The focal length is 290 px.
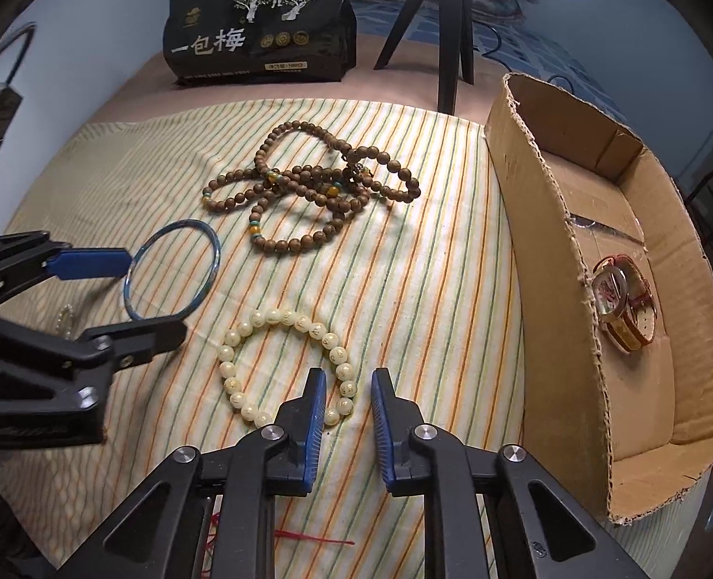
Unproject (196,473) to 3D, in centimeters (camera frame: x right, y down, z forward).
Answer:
(-3.9, 4.5, 5.3)

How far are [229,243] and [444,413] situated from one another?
14.0 cm

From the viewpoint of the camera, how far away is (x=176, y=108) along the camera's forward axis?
235 mm

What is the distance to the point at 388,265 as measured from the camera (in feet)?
0.48

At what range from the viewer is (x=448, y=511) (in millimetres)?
46

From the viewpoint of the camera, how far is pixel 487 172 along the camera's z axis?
7.05 inches

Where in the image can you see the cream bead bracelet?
[285,363]

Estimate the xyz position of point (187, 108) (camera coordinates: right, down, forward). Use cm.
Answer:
(-18.0, -20.0, 23.2)

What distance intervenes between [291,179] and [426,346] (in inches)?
4.74

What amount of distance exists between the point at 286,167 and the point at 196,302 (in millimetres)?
103

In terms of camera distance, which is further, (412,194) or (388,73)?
(388,73)

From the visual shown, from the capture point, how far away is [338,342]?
0.419 ft

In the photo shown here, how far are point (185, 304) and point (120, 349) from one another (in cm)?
5.7

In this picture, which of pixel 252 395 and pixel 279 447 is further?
pixel 252 395

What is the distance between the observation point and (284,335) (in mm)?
130

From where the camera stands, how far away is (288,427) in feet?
0.26

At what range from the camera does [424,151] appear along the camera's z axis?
18.5 cm

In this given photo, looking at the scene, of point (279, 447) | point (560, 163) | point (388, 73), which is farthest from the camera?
point (388, 73)
